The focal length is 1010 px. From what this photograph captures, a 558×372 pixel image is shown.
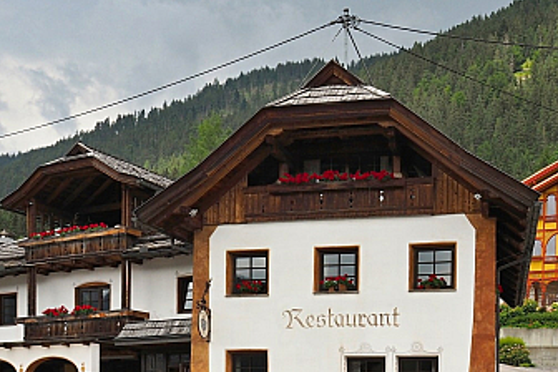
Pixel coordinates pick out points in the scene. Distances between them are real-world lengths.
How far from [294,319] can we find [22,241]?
1652cm

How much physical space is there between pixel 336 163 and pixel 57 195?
15.1 m

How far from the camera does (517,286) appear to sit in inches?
1563

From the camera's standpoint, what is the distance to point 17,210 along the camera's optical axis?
4156 cm

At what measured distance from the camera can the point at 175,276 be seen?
1471 inches

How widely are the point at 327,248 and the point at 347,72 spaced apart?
5843mm

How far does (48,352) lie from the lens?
3645 centimetres

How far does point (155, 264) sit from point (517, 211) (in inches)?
616

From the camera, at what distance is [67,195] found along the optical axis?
1638 inches

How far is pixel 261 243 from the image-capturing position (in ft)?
97.5

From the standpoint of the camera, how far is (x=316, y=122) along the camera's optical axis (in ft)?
94.1

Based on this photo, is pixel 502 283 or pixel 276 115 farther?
pixel 502 283

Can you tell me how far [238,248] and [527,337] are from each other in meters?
39.1

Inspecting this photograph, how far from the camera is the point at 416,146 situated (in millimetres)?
28266

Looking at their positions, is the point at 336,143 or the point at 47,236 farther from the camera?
the point at 47,236

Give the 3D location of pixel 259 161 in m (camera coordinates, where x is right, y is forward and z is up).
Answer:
(-0.57, 30.23, 0.72)

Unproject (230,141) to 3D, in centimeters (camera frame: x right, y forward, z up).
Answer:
(-142, 2940, 128)

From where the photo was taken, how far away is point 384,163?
2995cm

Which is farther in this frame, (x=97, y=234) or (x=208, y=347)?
(x=97, y=234)

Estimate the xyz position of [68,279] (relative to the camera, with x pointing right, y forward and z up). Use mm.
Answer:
(-8384, 40599, -3757)

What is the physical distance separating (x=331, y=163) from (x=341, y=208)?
2097 mm
